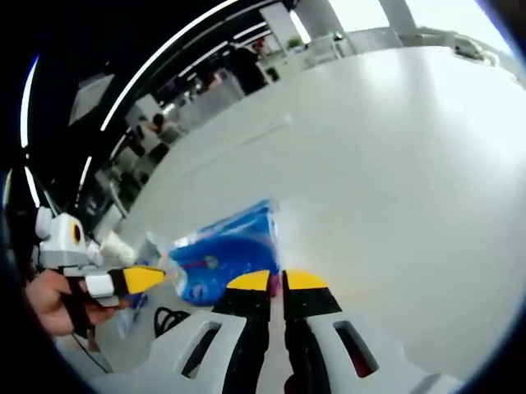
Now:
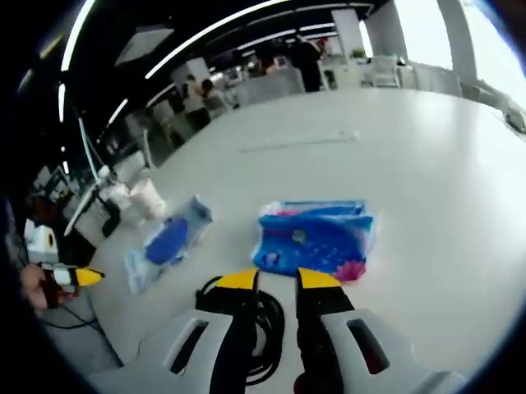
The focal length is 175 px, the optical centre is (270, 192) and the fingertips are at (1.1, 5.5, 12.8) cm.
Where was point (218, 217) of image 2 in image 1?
[167, 251]
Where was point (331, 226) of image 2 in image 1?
[235, 240]
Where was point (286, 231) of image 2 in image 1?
[200, 260]
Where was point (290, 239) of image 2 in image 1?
[206, 266]
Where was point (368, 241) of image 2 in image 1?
[276, 245]
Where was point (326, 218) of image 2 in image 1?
[227, 234]
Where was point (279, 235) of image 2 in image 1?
[196, 265]
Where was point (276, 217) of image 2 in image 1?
[186, 248]
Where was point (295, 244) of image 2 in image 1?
[211, 270]
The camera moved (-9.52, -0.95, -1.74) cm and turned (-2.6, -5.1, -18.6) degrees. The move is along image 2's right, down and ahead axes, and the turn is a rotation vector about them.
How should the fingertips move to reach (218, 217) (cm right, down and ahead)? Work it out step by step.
In image 1: (167, 251)
Lens distortion: too large to triangulate
Depth: about 28.7 cm
Right of the camera: about -8.9 cm
Down from the camera: about 4.1 cm
Offset = (right, down, depth) - fingertips = (-8.9, 4.1, 28.7) - (1.1, 5.5, 12.8) = (-10.0, -1.4, 15.9) cm
Between the fingers? no
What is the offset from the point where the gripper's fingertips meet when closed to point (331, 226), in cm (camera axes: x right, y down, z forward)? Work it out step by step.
In image 1: (235, 240)
Lens distortion: small
Corrected for the turn = (235, 240) rotated by (2.6, 5.1, 18.6) degrees = (239, 220)
Disparity in x = 239 - 331 = -92 px
Pixels from centre = 239 - 270 = -31 px
Depth = (focal length * move right - pixels from centre * move ahead) / disparity = (175 * (-9.52) - (-31) * (-1.74)) / (-92) = (-1666 - 53.94) / (-92) = -1719.94 / (-92) = 18.7 cm
Right of the camera: about 6.9 cm
Down from the camera: about 3.8 cm
Offset = (right, down, depth) - fingertips = (6.9, 3.8, 18.7) - (1.1, 5.5, 12.8) = (5.8, -1.7, 5.9) cm
Between the fingers? no
